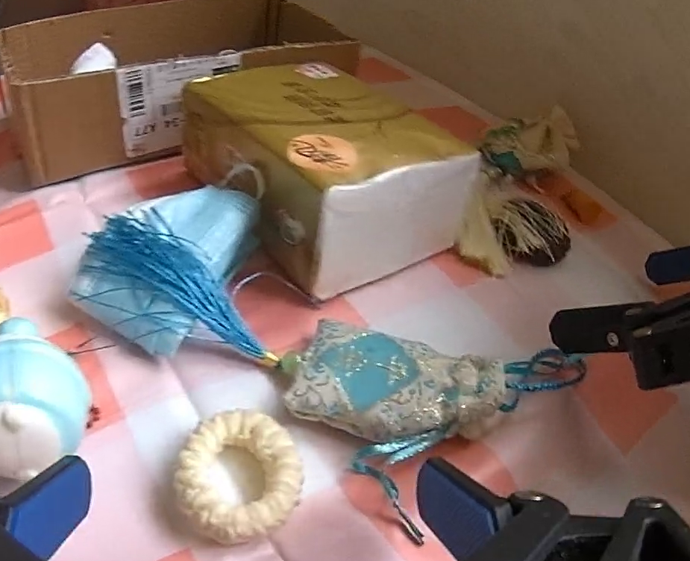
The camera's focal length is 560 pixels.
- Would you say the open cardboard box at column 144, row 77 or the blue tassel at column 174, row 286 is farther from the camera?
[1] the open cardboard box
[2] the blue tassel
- 1
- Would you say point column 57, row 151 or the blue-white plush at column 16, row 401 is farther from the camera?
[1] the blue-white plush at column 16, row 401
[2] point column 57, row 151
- 2
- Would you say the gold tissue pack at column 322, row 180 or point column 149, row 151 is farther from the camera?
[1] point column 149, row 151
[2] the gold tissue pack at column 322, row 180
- 1
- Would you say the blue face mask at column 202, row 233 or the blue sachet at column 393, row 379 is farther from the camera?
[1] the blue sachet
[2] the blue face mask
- 2
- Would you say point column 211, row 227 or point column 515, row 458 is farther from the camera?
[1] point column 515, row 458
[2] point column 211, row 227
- 2
